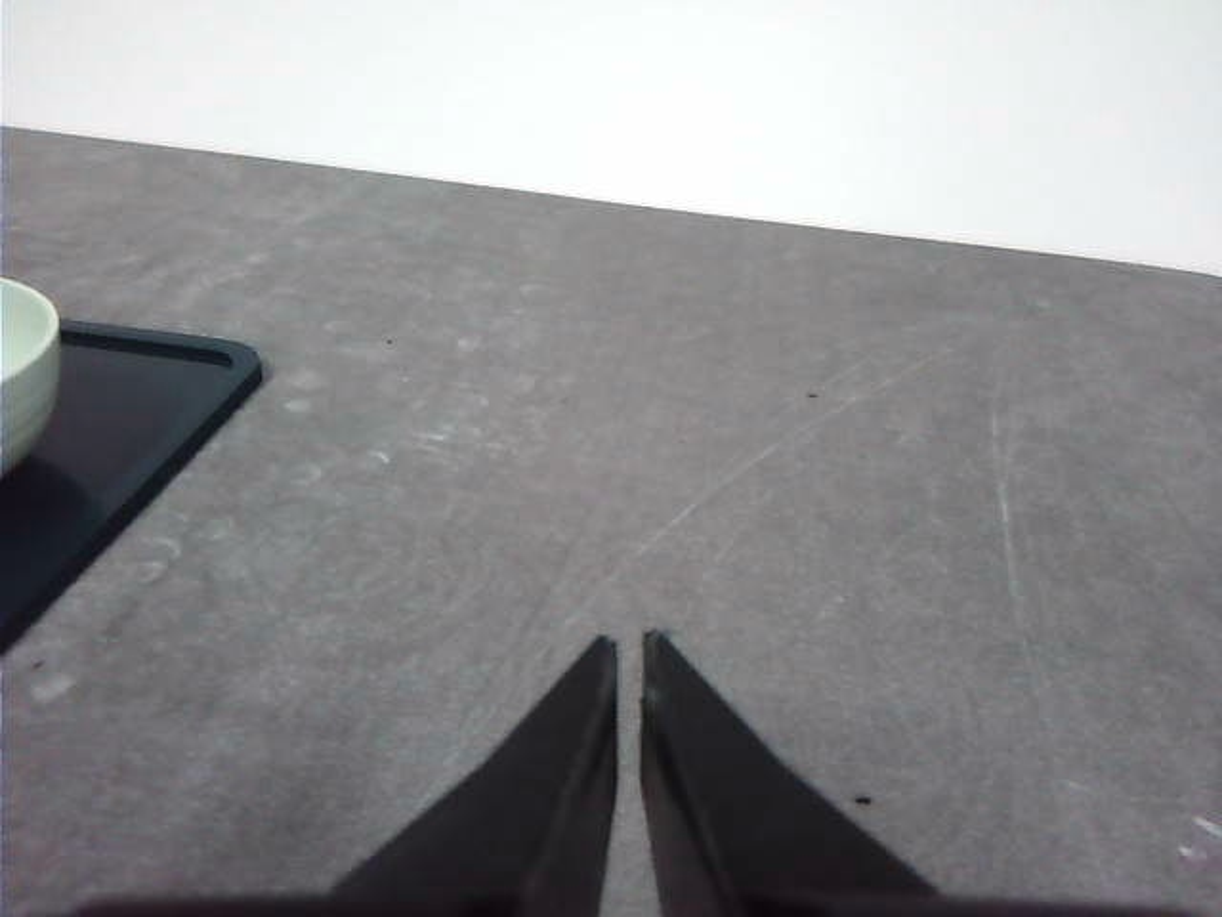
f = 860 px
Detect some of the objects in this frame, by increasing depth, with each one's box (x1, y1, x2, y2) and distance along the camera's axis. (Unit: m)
1. white bowl: [0, 279, 59, 476]; 0.327 m
2. black tray: [0, 321, 262, 651]; 0.378 m

